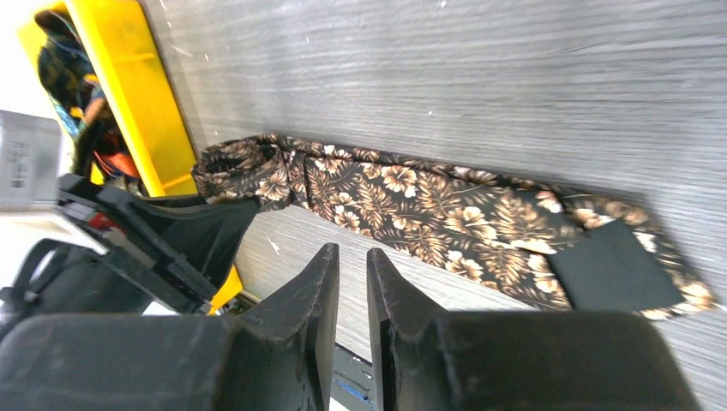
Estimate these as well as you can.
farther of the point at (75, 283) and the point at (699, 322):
The point at (75, 283)
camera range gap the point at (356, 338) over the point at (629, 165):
20.6cm
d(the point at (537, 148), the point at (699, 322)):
10.3cm
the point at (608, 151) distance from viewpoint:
15.5cm
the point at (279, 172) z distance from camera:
28.3cm
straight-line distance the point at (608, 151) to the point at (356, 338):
27.5cm
